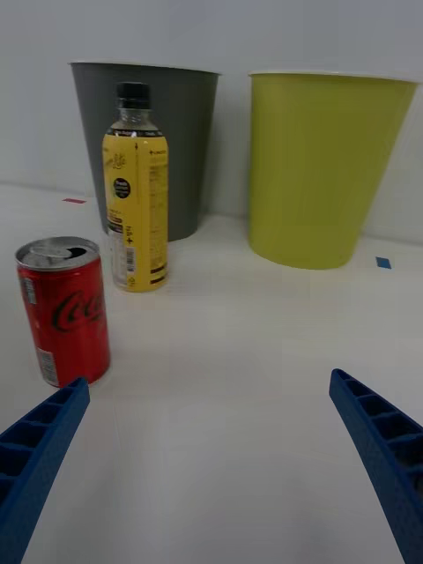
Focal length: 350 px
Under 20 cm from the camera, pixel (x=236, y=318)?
Nope

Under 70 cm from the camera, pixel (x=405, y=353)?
Yep

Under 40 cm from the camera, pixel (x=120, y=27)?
Nope

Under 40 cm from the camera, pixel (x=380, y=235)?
Nope

